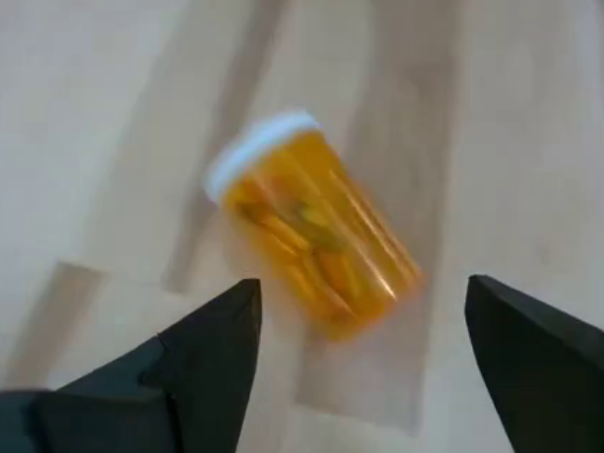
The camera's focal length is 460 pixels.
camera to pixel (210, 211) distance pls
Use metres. 0.168
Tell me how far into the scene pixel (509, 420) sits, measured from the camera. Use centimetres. 8.4
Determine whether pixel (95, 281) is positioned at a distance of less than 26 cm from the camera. yes
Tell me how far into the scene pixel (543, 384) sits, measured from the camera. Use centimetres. 7.3
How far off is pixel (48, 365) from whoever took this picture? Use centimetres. 14.0
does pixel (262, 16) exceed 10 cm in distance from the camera yes
